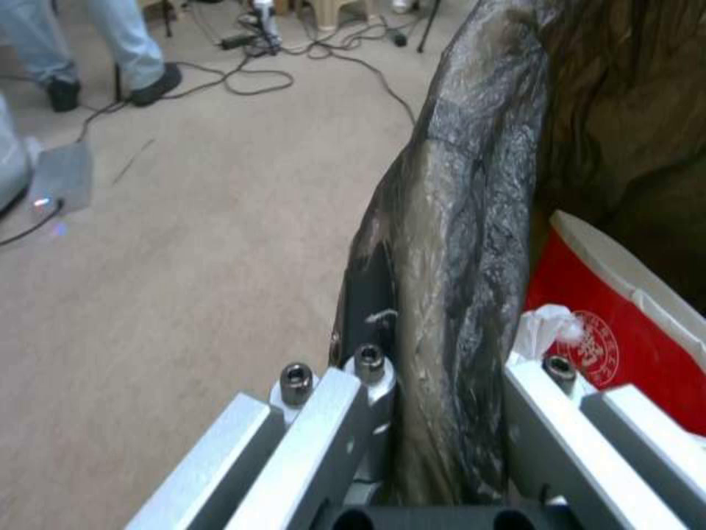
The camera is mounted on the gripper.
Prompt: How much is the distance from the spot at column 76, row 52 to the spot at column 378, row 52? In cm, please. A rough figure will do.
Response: Around 140 cm, point to point.

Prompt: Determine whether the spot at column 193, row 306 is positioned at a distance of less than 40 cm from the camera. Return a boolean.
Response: False

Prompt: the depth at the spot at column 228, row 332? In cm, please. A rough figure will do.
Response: Close to 71 cm.

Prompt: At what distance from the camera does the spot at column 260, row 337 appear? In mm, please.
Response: I'd say 705 mm.

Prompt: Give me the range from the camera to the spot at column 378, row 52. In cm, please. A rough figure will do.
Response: 163 cm, roughly.

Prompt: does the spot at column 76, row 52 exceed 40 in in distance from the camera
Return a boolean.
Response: True

